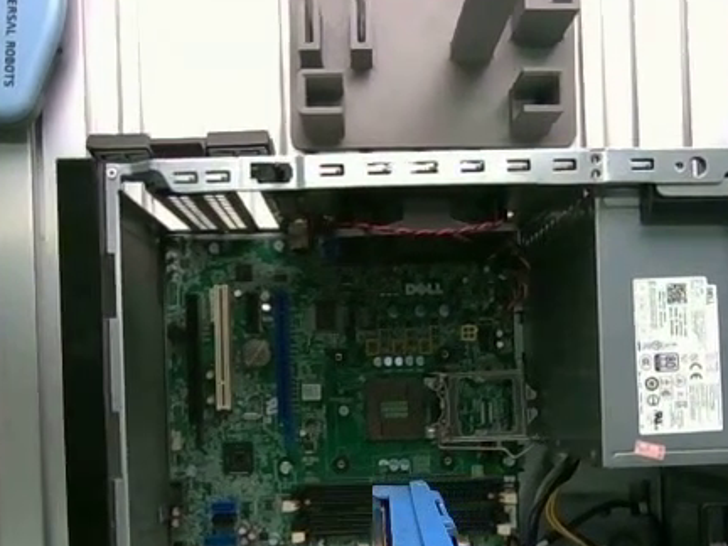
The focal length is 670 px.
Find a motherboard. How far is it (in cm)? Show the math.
Position in the image: (336, 366)
Edges: (168, 410), (529, 406)
Size in the image = √((529 - 168)² + (410 - 406)²) = 361 px
True size ≈ 24.8 cm
Depth = focal length × true size / size in the image = 670 × 24.8 / 361 = 46.0 cm
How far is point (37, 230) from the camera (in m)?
0.48
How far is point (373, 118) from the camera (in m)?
0.47
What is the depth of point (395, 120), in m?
0.48
